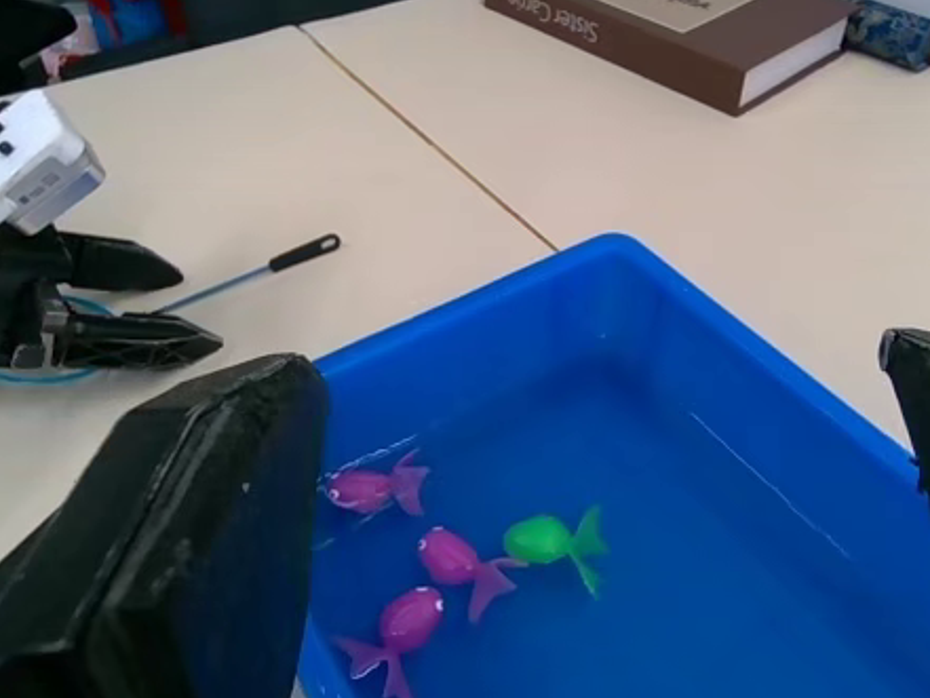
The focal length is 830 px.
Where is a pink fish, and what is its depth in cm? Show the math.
Location: (363, 492)
Edges: (332, 480), (420, 484)
Size in the image = √((420 - 332)² + (484 - 480)²) = 88 px
Physical size ≈ 3.3 cm
Depth = focal length · physical size / size in the image = 830 · 3.3 / 88 = 31.1 cm
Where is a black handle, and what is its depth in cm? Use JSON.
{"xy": [325, 245], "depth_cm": 44.9}
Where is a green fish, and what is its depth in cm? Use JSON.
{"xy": [540, 540], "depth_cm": 29.4}
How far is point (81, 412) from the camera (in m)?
0.36
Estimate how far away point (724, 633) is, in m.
0.28
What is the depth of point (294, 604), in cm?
8.2
